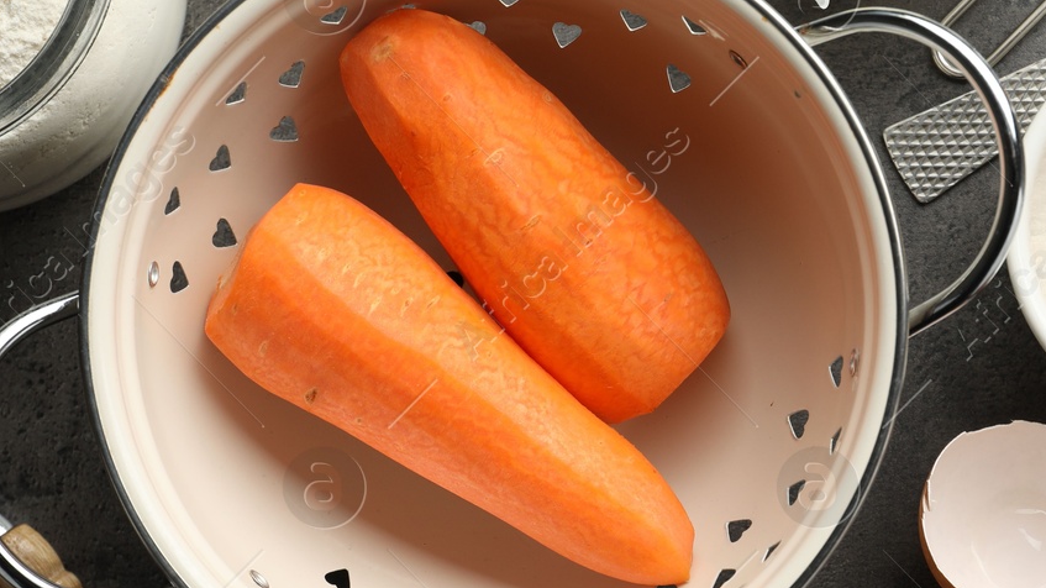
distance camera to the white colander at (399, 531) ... 34.3 centimetres
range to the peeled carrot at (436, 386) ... 31.9 centimetres
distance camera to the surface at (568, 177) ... 32.3 centimetres
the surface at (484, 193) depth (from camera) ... 31.8 centimetres
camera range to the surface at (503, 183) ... 31.7 centimetres
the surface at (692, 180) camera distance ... 35.7 centimetres
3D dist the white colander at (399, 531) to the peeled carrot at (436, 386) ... 4.6 centimetres
